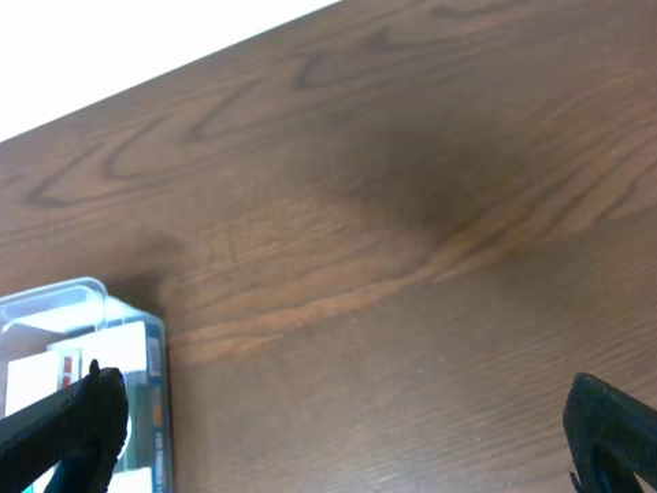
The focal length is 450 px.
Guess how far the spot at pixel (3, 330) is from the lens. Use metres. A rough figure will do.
0.38
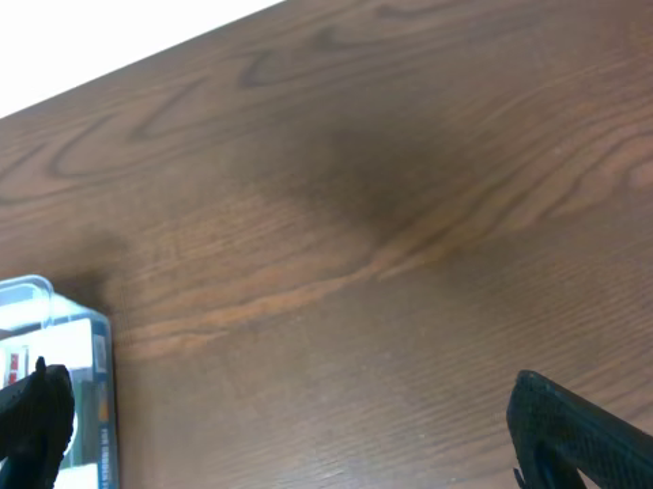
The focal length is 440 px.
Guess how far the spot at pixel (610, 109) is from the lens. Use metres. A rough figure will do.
0.42
